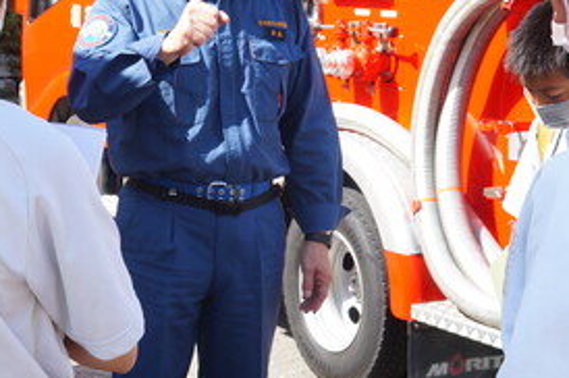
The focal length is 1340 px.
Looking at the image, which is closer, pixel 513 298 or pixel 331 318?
pixel 513 298

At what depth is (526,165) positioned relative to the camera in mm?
4424

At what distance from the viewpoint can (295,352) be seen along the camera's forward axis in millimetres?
6264

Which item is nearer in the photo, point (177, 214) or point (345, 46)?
point (177, 214)

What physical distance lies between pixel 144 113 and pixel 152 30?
24cm

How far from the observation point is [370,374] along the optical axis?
5.55 meters

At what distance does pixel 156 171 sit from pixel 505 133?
1802mm

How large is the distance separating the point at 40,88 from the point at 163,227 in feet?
15.0

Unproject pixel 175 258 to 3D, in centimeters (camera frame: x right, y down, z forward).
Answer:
(-28, 18, 343)

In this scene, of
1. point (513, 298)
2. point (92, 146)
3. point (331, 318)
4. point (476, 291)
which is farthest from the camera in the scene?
point (331, 318)

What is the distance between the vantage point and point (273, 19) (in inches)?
144

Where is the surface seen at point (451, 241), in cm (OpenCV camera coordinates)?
(61, 19, 499)

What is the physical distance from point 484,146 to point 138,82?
1981 mm

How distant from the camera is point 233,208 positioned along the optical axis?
347cm

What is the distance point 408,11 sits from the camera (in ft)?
16.9

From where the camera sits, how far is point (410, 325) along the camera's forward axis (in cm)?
526

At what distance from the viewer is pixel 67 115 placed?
7.55m

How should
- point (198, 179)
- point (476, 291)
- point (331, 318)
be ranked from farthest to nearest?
1. point (331, 318)
2. point (476, 291)
3. point (198, 179)

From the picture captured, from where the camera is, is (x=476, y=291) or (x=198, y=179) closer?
(x=198, y=179)

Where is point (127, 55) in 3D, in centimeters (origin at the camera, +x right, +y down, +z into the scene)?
(-39, -34, 335)

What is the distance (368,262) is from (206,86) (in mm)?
2092

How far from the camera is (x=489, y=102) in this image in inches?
193

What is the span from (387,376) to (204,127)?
2.40 meters
